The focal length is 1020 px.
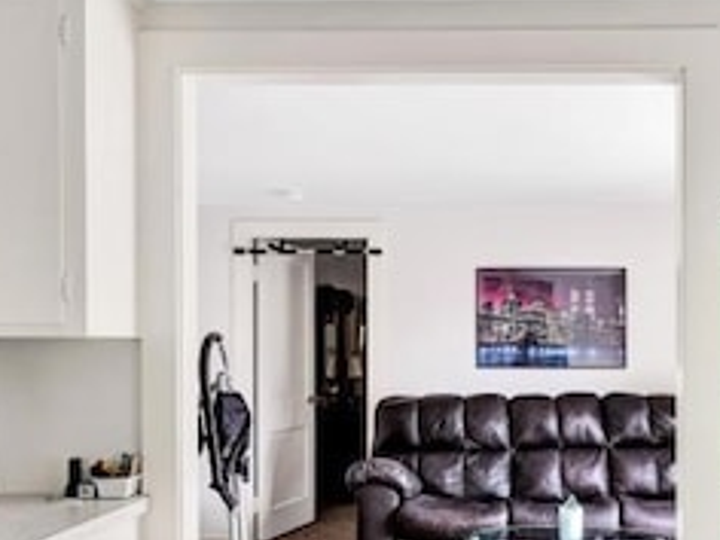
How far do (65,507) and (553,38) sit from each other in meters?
1.72

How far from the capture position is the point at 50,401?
2.72 metres

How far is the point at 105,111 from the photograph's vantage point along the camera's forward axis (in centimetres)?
257

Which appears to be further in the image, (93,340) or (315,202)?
(315,202)

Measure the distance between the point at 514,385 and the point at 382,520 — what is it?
1.57 m

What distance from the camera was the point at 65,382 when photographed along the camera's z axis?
2727 millimetres

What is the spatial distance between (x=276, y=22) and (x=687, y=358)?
1397 millimetres

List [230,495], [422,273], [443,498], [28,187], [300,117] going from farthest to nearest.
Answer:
[422,273] > [443,498] > [300,117] > [230,495] > [28,187]

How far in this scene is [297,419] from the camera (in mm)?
7216

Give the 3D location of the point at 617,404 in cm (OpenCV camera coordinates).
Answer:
(156, 81, 600)

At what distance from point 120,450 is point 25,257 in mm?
586

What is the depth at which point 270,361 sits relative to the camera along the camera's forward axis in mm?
6847

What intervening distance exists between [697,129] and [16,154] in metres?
1.68

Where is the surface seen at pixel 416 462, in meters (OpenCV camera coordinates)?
(0.33, 1.13, 5.85)

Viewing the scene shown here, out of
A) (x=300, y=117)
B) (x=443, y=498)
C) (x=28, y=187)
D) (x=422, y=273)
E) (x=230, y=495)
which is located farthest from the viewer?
(x=422, y=273)

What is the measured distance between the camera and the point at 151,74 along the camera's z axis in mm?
2808

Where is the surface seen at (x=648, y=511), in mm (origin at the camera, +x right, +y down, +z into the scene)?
(1578, 1317, 5365)

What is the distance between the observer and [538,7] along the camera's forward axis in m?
2.74

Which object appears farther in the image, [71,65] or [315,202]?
[315,202]

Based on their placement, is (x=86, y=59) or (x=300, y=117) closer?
(x=86, y=59)

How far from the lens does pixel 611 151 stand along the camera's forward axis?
4.90 metres

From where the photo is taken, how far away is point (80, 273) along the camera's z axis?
2.41 metres

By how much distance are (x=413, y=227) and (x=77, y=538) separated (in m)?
4.66
